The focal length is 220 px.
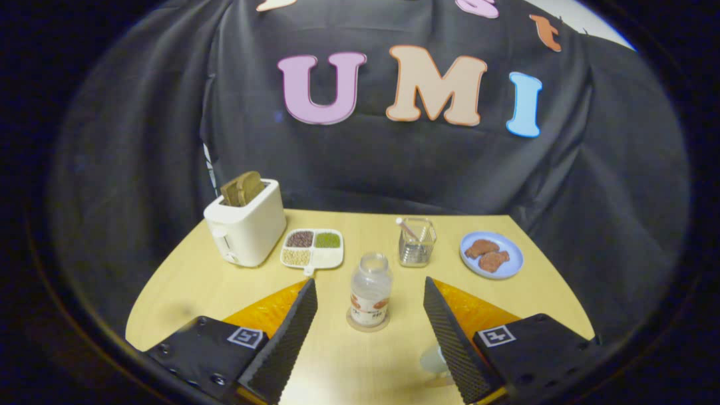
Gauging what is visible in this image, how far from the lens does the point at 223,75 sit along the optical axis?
547 millimetres

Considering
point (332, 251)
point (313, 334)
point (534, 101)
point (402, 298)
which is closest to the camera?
point (313, 334)

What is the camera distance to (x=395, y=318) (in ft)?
1.165

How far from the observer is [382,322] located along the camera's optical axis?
0.343m

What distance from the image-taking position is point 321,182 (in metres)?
0.798

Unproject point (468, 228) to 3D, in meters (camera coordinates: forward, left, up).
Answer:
(0.659, -0.360, -0.101)

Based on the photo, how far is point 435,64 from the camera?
21.87 inches

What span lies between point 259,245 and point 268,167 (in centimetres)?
44.2

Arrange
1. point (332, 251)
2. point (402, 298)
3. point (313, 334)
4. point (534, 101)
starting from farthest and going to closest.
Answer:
point (534, 101) → point (332, 251) → point (402, 298) → point (313, 334)

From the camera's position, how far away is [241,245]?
39.4 cm

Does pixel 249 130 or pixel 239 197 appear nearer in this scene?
pixel 239 197

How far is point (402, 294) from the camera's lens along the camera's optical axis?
16.41 inches

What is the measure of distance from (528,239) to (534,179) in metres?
0.356

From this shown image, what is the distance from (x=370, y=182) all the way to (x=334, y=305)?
0.524 meters

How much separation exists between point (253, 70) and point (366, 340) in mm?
931

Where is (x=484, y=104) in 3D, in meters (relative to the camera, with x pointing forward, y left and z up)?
(0.614, -0.439, 0.405)

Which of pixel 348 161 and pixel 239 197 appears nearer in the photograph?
pixel 239 197

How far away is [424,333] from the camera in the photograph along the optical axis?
12.49 inches

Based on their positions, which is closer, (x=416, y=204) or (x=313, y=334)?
(x=313, y=334)

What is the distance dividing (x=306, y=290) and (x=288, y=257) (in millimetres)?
371

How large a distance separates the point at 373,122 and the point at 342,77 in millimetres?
210

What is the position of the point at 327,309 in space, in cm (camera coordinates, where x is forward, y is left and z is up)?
(37.1, 6.8, -23.6)

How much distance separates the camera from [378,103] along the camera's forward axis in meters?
0.645
